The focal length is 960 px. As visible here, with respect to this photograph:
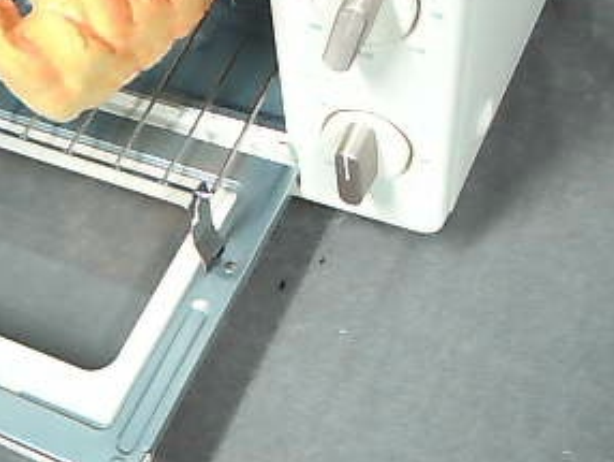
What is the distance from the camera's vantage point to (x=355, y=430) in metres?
0.40

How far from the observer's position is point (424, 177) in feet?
1.29

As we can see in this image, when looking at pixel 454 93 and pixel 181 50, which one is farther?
pixel 181 50

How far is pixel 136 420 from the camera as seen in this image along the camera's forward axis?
36.2 centimetres

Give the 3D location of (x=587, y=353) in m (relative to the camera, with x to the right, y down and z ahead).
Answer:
(0.115, 0.051, 0.417)

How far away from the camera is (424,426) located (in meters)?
0.40

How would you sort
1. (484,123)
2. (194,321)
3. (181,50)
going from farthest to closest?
(181,50) > (484,123) > (194,321)

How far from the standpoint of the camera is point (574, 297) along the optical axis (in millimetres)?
432

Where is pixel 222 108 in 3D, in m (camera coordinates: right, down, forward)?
(-0.039, -0.056, 0.447)

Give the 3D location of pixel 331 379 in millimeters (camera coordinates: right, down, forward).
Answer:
(11, 64, 417)

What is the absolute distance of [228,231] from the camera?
0.42 meters

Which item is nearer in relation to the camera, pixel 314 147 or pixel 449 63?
pixel 449 63

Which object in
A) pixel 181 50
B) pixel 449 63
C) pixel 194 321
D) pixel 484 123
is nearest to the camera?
pixel 449 63

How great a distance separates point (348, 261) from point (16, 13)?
7.18 inches

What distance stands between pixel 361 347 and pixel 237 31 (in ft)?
0.59

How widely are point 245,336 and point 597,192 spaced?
172 millimetres

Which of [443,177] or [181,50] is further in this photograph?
[181,50]

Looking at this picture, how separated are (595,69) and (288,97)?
0.19m

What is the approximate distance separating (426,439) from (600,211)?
0.14 metres

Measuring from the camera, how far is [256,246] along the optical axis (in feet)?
1.35

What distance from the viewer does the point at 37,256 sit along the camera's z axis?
463 mm

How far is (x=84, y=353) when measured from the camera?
43.2 centimetres

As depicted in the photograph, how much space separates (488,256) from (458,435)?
0.09 meters
